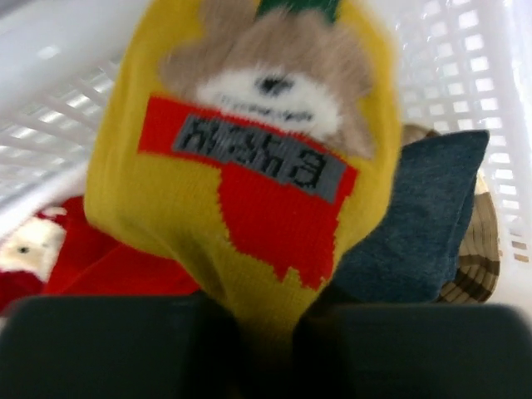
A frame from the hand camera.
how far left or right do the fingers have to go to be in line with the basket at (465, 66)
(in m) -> 0.090 m right
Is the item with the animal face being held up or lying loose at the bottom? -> It is being held up by the gripper.
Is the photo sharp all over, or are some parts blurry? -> Some parts are blurry, including the gripper fingers close to the camera.
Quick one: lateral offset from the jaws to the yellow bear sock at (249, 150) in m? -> 0.005 m left
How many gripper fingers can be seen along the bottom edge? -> Two dark gripper fingers can be seen.
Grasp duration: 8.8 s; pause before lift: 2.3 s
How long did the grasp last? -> The grasp lasted 8.8 s.
